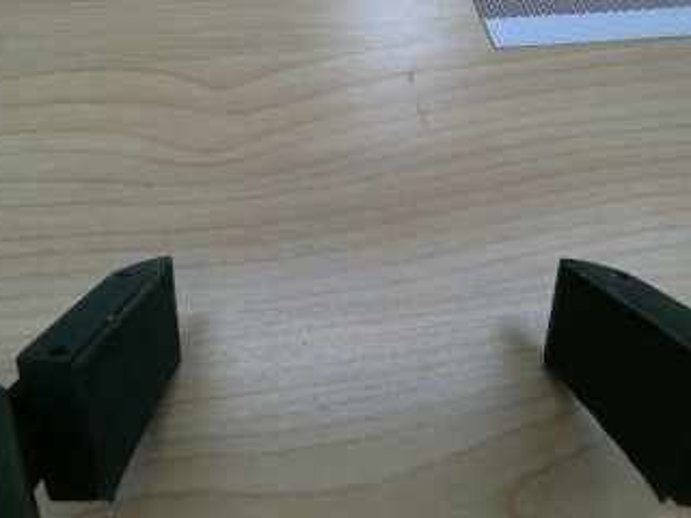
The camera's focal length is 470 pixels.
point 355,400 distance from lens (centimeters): 10
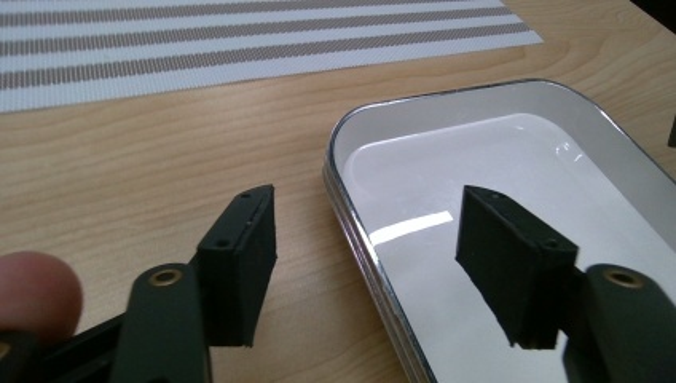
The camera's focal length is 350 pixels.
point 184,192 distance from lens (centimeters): 14
